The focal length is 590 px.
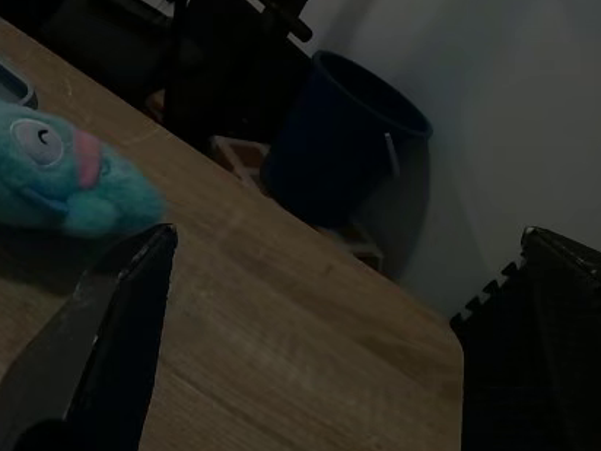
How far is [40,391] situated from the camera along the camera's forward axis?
68 millimetres

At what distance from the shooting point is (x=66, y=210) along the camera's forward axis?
0.823 feet

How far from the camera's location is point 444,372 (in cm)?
37.0

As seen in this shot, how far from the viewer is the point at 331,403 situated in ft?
0.982

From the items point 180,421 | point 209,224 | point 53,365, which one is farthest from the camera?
point 209,224

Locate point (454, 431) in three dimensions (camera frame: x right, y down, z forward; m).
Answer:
(0.086, 0.114, 0.334)

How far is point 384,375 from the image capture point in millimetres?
338

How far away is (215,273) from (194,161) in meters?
0.108

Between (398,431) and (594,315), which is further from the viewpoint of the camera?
(398,431)

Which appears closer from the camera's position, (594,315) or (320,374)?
(594,315)

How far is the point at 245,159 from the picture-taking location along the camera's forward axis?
128.4cm

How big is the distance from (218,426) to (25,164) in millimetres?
136

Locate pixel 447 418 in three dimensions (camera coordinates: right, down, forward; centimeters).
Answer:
(8.3, 10.9, 33.9)

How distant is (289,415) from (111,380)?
215 millimetres

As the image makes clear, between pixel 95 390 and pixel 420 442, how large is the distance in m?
0.273

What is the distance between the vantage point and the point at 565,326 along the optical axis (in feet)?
0.305

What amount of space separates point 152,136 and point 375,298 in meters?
0.187

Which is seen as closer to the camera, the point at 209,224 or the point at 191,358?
the point at 191,358

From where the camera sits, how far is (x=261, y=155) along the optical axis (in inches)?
52.42

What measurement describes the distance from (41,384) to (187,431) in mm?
188

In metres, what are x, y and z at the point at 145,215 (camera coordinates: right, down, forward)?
(-0.074, -0.005, 0.281)

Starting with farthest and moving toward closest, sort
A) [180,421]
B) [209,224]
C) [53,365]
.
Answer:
[209,224] → [180,421] → [53,365]

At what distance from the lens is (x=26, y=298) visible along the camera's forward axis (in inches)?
9.85
